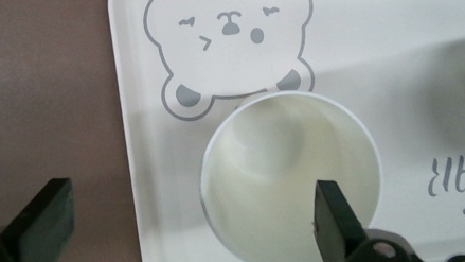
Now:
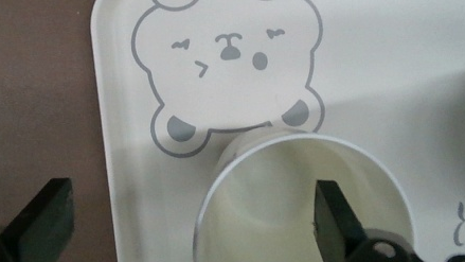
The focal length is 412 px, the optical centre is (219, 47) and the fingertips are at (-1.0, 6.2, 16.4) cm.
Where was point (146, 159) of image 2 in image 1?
[158, 122]
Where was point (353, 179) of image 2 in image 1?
[337, 139]
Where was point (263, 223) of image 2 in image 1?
[263, 177]
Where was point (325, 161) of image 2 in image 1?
[315, 125]
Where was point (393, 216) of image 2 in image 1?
[372, 172]
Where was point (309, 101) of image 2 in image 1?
[301, 70]
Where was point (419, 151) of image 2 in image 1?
[398, 113]
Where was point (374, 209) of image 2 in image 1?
[355, 166]
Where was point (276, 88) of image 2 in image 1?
[272, 59]
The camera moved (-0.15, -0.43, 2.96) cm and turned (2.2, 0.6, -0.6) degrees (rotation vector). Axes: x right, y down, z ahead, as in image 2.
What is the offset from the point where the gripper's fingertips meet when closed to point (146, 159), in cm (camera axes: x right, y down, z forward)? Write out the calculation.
In image 1: (158, 122)
Lens distortion: small
Corrected for the turn = (158, 122) rotated by (-2.2, -0.6, 0.6) degrees = (152, 138)
Disparity in y = 138 - 159 = -21 px
Pixels from centre = 138 - 47 = 91 px
Depth = (focal length × move down - pixels from centre × move ahead) / disparity = (412 × (-0.43) - 91 × 2.96) / (-21) = (-177.16 - 269.36) / (-21) = -446.52 / (-21) = 21.3 cm
Right of the camera = (x - centre x) × depth / focal length = (146 - 219) × 21.3 / 412 = -3.8 cm
Down from the camera = (y - centre y) × depth / focal length = (159 - 47) × 21.3 / 412 = 5.8 cm
Offset = (right, down, depth) - fingertips = (-3.8, 5.8, 21.3) - (-1.0, 6.2, 16.4) = (-2.8, -0.4, 4.9) cm
Between the fingers? no
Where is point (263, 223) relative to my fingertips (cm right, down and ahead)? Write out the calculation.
In image 1: (263, 177)
Lens distortion: small
Corrected for the turn = (263, 177) rotated by (-2.2, -0.6, 0.6) degrees = (258, 195)
Disparity in y = 195 - 223 = -28 px
Pixels from centre = 195 - 47 = 148 px
Depth = (focal length × move down - pixels from centre × move ahead) / disparity = (412 × (-0.43) - 148 × 2.96) / (-28) = (-177.16 - 438.08) / (-28) = -615.24 / (-28) = 22.0 cm
Right of the camera = (x - centre x) × depth / focal length = (263 - 219) × 22.0 / 412 = 2.3 cm
Down from the camera = (y - centre y) × depth / focal length = (223 - 47) × 22.0 / 412 = 9.4 cm
Offset = (right, down, depth) - fingertips = (2.3, 9.4, 22.0) - (-1.0, 6.2, 16.4) = (3.3, 3.2, 5.6) cm
Between the fingers? no
